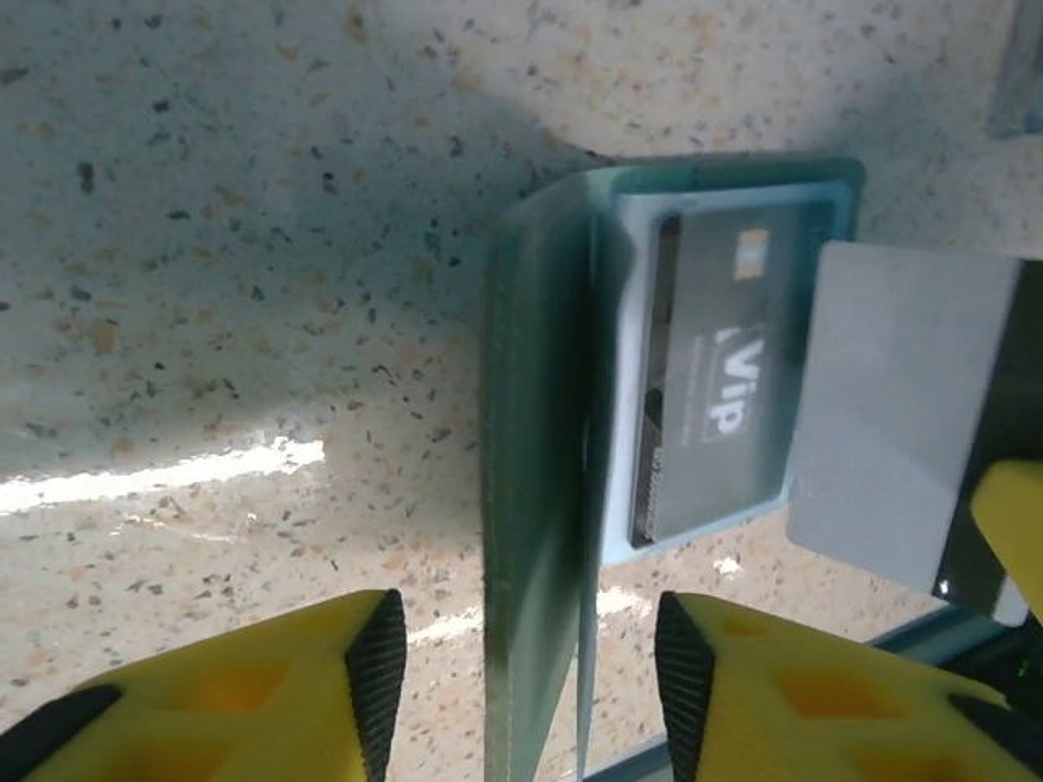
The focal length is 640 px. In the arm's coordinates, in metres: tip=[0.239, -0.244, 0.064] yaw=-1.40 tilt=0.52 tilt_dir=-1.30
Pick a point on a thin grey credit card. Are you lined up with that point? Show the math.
Thin grey credit card: pixel (905, 424)
Spot straight below the gripper: (406, 460)
Gap right in the picture ≈ 0.100 m
Gap up in the picture ≈ 0.004 m
Picture right, in the arm's axes = (cos(yaw), sin(yaw)) = (cos(-1.40), sin(-1.40)) = (0.170, -0.985)
Picture up, in the arm's axes = (-sin(yaw), cos(yaw)) = (0.985, 0.170)
Move = gap right × picture right + gap up × picture up = 0.100 × (0.170, -0.985) + 0.004 × (0.985, 0.170) = (0.021, -0.098) m
Goal = tip + move = (0.239, -0.244) + (0.021, -0.098) = (0.260, -0.342) m
Distance to move = √(0.021² + (-0.098)²) = 0.100 m
Lined up (within 0.02 m)? 0.100 ≥ 0.02, so no
